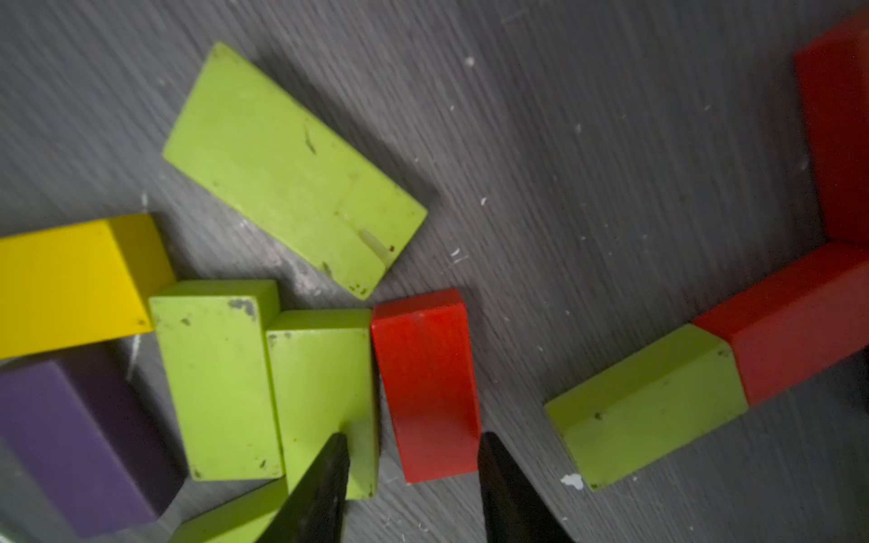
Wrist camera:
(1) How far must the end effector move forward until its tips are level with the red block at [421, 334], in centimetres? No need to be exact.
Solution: About 1 centimetre
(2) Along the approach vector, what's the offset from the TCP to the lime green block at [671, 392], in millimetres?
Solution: About 10 millimetres
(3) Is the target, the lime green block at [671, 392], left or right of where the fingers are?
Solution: Right
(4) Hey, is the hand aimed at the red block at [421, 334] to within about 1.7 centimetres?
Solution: No
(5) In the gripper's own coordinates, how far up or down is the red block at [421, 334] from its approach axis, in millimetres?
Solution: 33 millimetres up
